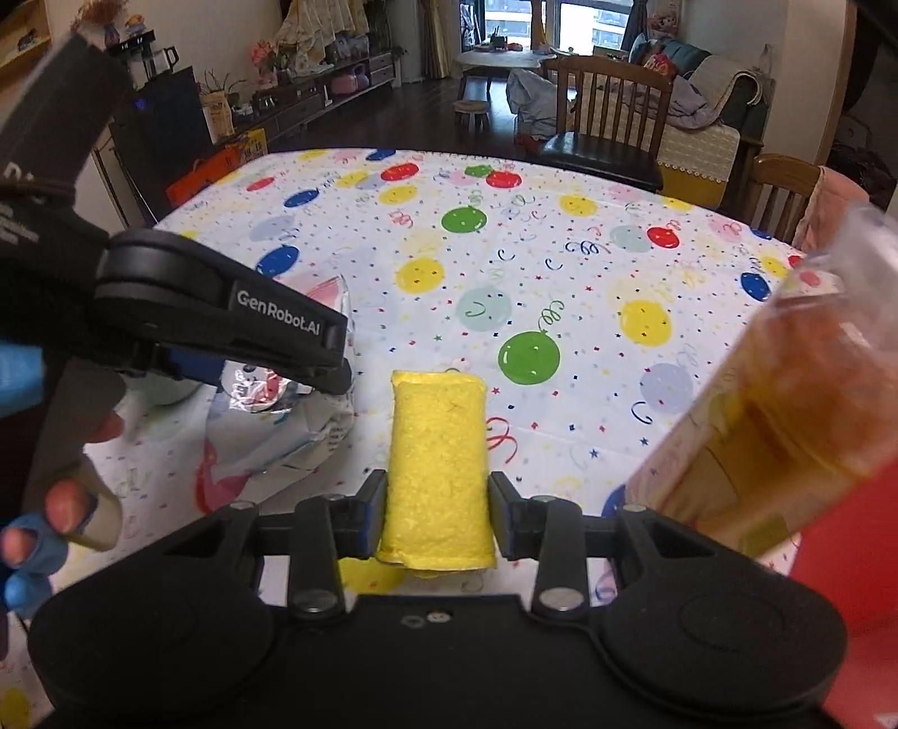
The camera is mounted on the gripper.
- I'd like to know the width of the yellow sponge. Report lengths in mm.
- 34 mm
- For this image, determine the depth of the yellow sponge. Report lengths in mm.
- 137 mm
